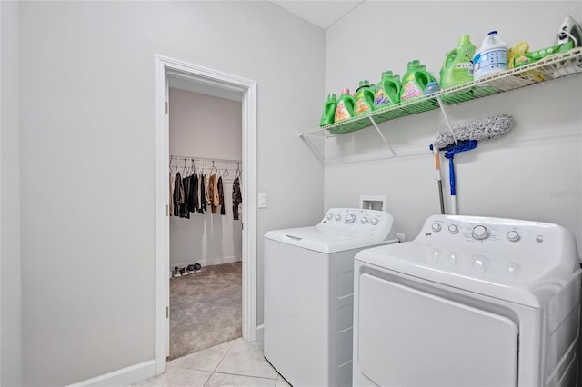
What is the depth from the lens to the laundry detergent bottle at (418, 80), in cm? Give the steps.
Opposite edges: (414, 59), (414, 97)
Physical size parallel to the image plane ≈ 22.5 cm
Size in the image = 97 - 59 = 38 px
Focal length ≈ 260 px
Depth = focal length * physical size / size in the image = 260 * 22.5 / 38 = 153.9 cm
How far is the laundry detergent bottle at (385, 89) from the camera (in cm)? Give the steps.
Opposite edges: (387, 70), (387, 106)
Physical size parallel to the image plane ≈ 23.1 cm
Size in the image = 106 - 70 = 36 px
Depth = focal length * physical size / size in the image = 260 * 23.1 / 36 = 166.8 cm
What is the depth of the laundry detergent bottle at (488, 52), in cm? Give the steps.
Opposite edges: (490, 31), (490, 75)
Physical size parallel to the image plane ≈ 20.0 cm
Size in the image = 75 - 31 = 44 px
Depth = focal length * physical size / size in the image = 260 * 20.0 / 44 = 118.2 cm
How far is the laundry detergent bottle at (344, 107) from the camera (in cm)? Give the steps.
Opposite edges: (344, 88), (343, 120)
Physical size parallel to the image plane ≈ 24.1 cm
Size in the image = sqrt((344 - 343)^2 + (120 - 88)^2) = 32 px
Depth = focal length * physical size / size in the image = 260 * 24.1 / 32 = 195.8 cm
